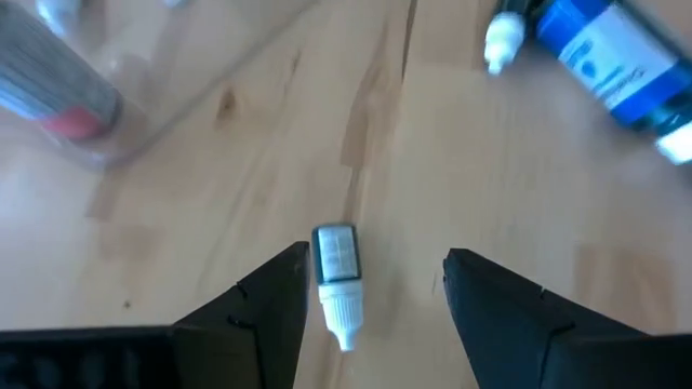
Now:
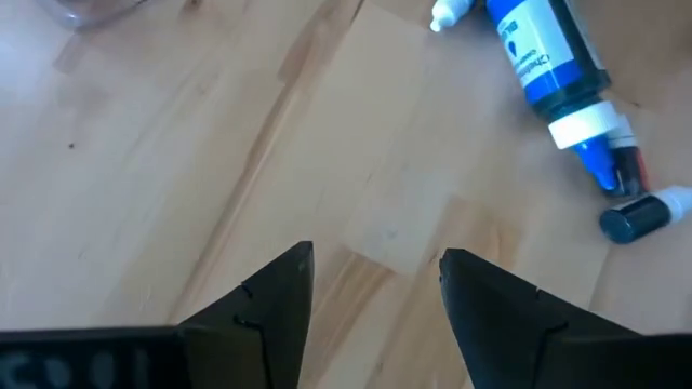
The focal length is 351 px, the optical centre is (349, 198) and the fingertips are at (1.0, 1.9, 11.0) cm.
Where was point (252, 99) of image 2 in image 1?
[321, 193]
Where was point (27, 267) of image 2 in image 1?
out of view
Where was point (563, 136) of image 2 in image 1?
[680, 149]
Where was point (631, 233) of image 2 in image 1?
out of view
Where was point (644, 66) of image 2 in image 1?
out of view
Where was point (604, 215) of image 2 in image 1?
out of view
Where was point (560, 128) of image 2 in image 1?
[674, 141]
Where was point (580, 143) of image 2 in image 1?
out of view
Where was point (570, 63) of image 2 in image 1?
[669, 72]
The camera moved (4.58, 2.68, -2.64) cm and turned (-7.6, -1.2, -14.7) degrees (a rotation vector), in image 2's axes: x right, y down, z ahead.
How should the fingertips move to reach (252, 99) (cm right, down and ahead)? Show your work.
Match in image 1: (321, 193)
Lens distortion: small
Corrected for the turn = (321, 193) rotated by (7.6, 1.2, 14.7) degrees = (336, 141)
Shift in x = 336 - 252 = 84 px
Pixels from centre = 336 - 349 = -13 px
Depth = (focal length * move right - pixels from centre * move ahead) / shift = (351 * 4.58 - (-13) * (-2.64)) / 84 = (1607.58 - 34.32) / 84 = 1573.26 / 84 = 18.7 cm
Right of the camera = (x - centre x) * depth / focal length = (252 - 349) * 18.7 / 351 = -5.2 cm
Down from the camera = (y - centre y) * depth / focal length = (99 - 198) * 18.7 / 351 = -5.3 cm
From the fingertips = (right, down, depth) - fingertips = (-5.2, -5.3, 18.7) - (1.0, 1.9, 11.0) = (-6.2, -7.2, 7.7) cm
If I closed now, would that point be between the fingertips? no
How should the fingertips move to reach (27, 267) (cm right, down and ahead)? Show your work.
Match in image 1: out of view, so can't triangulate
Depth by eye ~ 16.9 cm
Right of the camera ~ -15.7 cm
Down from the camera ~ 3.4 cm
From the fingertips = (right, down, depth) - fingertips = (-15.7, 3.4, 16.9) - (1.0, 1.9, 11.0) = (-16.7, 1.5, 5.9) cm
If I closed now, would that point be between the fingertips? no
